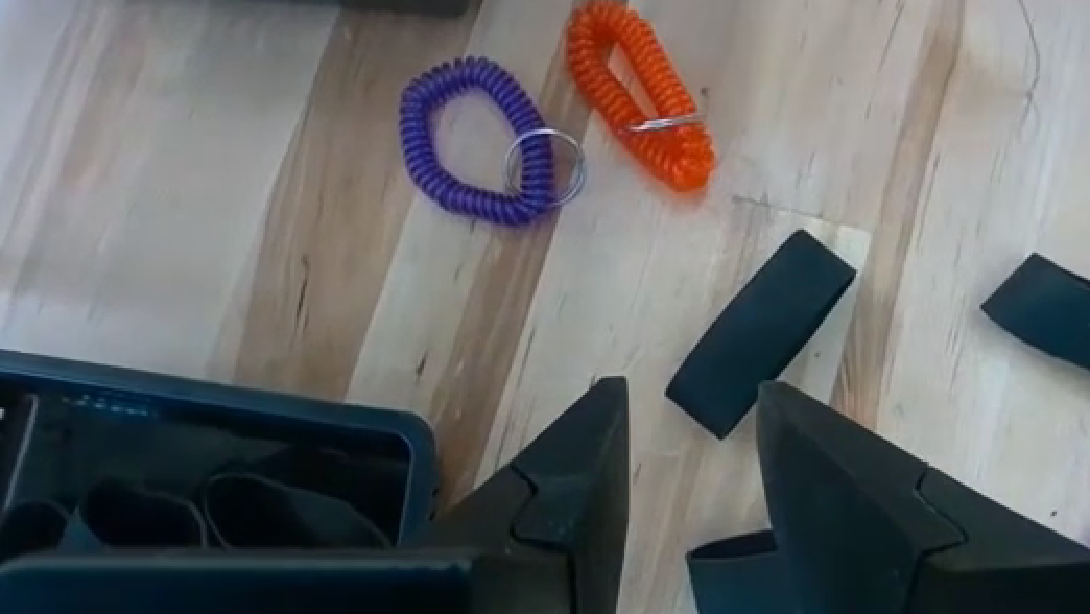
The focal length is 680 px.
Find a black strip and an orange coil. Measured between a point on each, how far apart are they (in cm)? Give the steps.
Black strip: pixel (754, 339), depth ≈ 17.9 cm
Orange coil: pixel (675, 149), depth ≈ 18.5 cm
Gap across the image ≈ 5.5 cm
Depth gap = 18.5 - 17.9 = 0.6 cm
Distance = √(gap across the image² + depth gap²) = √(5.5² + 0.6²) = 5.5 cm
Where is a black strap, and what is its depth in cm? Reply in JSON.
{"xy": [1070, 316], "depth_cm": 16.7}
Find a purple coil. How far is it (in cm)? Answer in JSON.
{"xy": [452, 78], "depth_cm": 20.1}
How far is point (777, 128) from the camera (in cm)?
19.7
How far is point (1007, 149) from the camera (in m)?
0.191
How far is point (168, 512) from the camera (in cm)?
17.0
